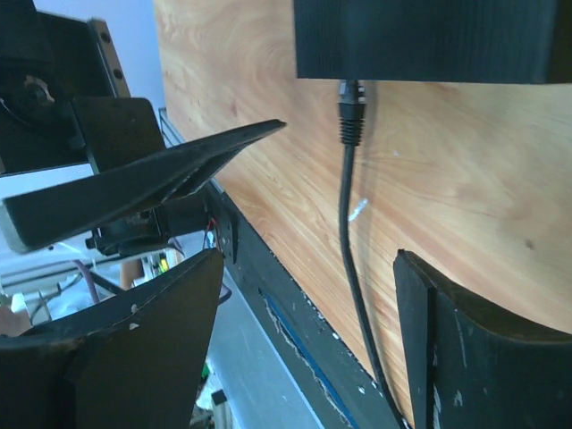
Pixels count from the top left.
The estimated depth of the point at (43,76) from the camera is 19.0 centimetres.
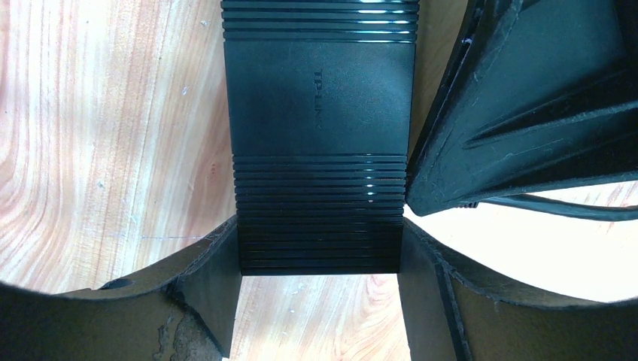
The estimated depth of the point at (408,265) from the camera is 12.3 centimetres.
